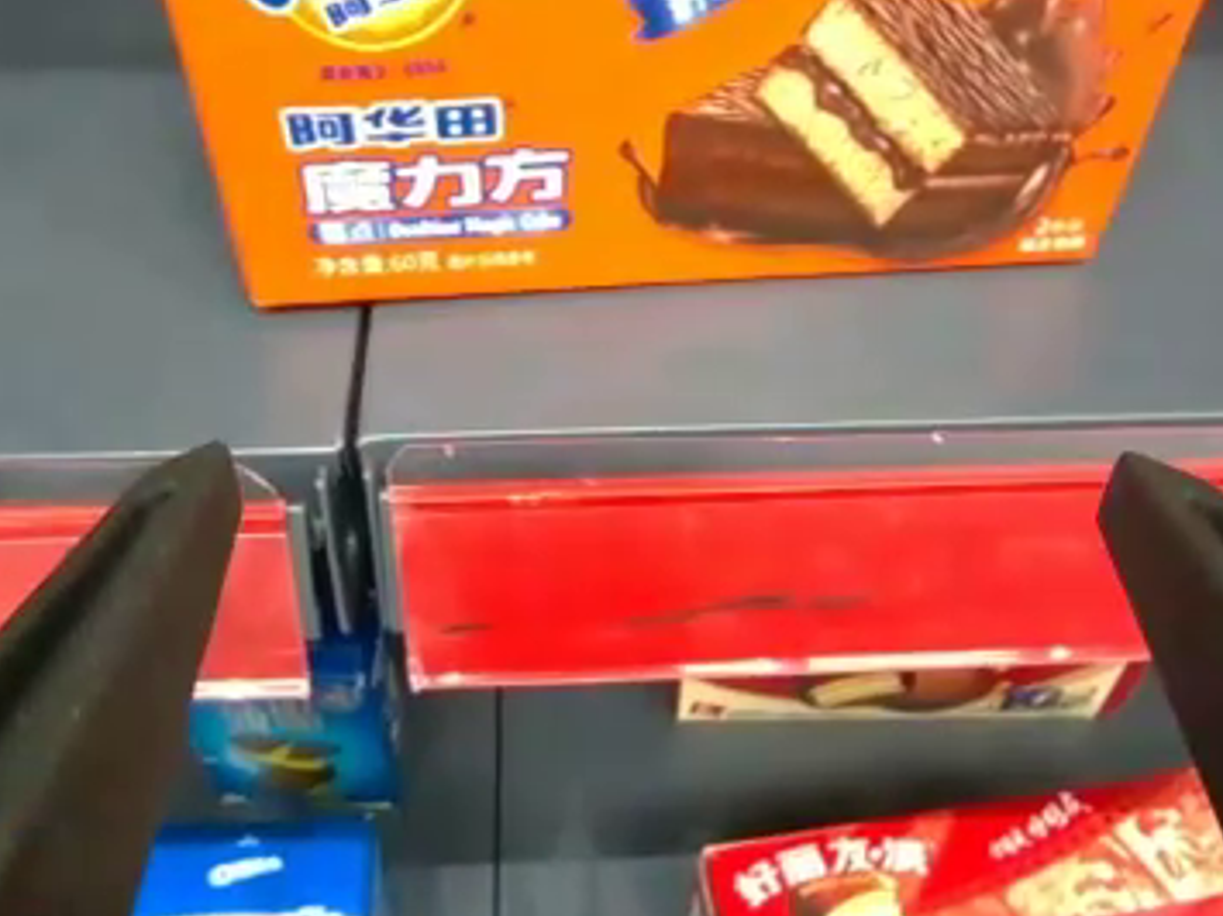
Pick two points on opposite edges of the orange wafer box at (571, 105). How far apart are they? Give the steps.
True size ~ 17.9 cm
Edges: (198, 105), (1159, 105)
Apparent size = 1159 - 198 = 961 px
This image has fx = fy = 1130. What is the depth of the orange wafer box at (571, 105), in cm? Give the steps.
Distance = focal length * true size / apparent size = 1130 * 17.9 / 961 = 21.0 cm
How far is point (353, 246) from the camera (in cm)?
22.3
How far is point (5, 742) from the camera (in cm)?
8.2
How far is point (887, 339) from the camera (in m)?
0.23
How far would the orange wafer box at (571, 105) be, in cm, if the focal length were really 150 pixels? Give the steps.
Distance = focal length * true size / apparent size = 150 * 17.9 / 961 = 2.8 cm
